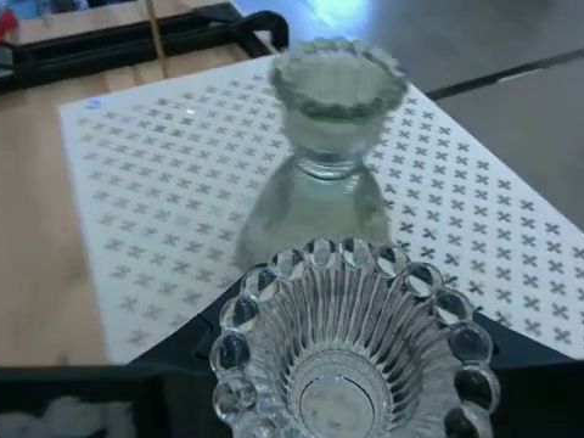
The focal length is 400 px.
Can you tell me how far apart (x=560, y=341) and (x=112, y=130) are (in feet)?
0.80

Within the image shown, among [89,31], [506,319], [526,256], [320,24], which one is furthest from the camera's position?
[320,24]

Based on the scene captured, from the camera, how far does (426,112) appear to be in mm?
245

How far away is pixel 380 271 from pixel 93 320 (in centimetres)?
28.0

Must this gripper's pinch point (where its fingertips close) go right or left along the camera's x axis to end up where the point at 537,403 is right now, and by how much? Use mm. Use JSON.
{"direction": "right", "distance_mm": 19}

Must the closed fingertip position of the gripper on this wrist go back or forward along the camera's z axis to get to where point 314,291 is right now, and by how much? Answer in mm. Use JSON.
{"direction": "back", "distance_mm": 22}

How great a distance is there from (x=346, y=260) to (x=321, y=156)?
0.140 ft

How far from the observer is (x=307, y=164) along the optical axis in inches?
5.06

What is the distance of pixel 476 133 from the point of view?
5.736 feet

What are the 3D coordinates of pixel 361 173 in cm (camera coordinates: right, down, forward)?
(2.5, -1.6, 14.1)

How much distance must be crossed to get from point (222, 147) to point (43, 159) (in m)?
0.29

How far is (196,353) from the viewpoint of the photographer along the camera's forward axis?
61mm

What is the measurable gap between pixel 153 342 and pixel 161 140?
118mm

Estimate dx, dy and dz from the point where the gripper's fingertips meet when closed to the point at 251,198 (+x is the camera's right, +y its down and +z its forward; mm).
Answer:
(-31, -28, 88)

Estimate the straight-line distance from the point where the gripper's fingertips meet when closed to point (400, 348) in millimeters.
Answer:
30

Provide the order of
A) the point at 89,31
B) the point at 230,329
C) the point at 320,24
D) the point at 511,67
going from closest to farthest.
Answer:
1. the point at 230,329
2. the point at 89,31
3. the point at 511,67
4. the point at 320,24

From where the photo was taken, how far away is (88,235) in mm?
181

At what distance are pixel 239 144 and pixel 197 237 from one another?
0.217 ft

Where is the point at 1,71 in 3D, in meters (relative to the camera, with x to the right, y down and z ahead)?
(-0.345, -0.176, 0.464)

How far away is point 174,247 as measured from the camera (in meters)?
0.18

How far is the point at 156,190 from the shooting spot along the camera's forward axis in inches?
7.86

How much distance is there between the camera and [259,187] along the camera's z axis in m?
0.20

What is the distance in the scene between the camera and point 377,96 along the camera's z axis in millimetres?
109

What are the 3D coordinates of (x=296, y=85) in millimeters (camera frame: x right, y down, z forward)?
(1, -37, 109)

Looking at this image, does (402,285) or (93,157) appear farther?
(93,157)

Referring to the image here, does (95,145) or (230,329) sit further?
(95,145)
